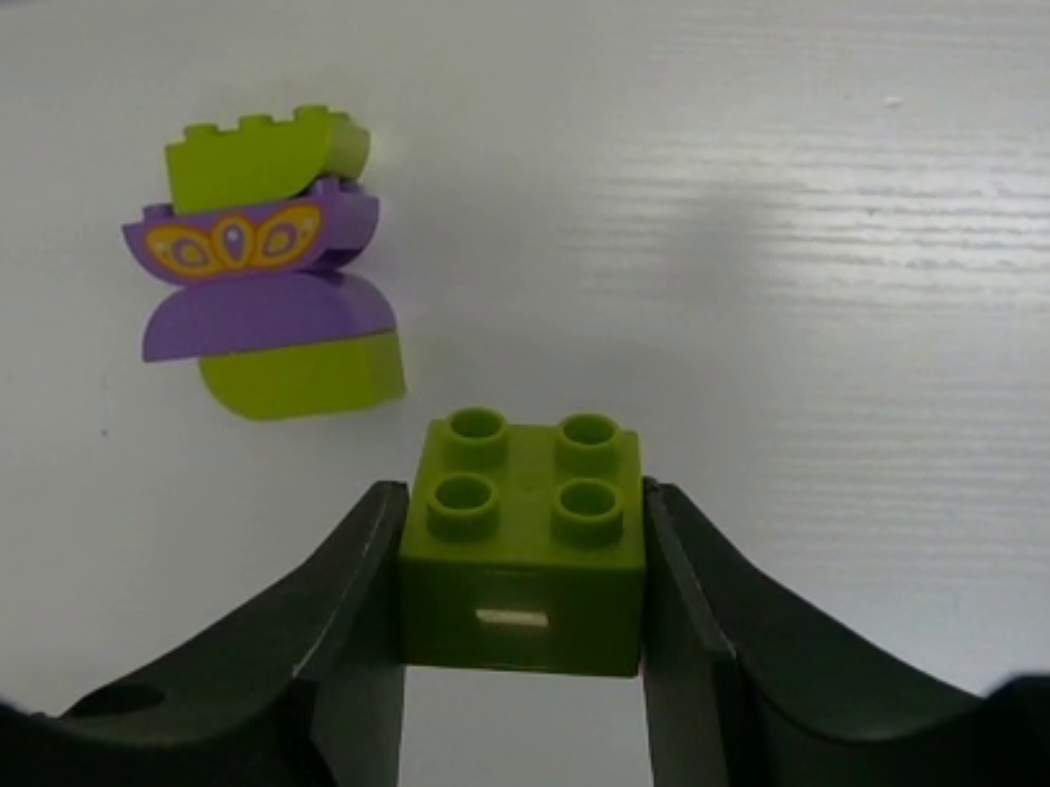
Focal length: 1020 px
After rotating the picture a whole turn, is the curved purple brick seen at column 248, row 315 on the left or right of the yellow-green brick seen at column 521, row 549? Left.
Suppose a robot labels objects in order along a horizontal pass, and the yellow-green brick seen at column 521, row 549 gets an earlier label than the curved purple brick seen at column 248, row 315. Did it start at the left or right? Right.
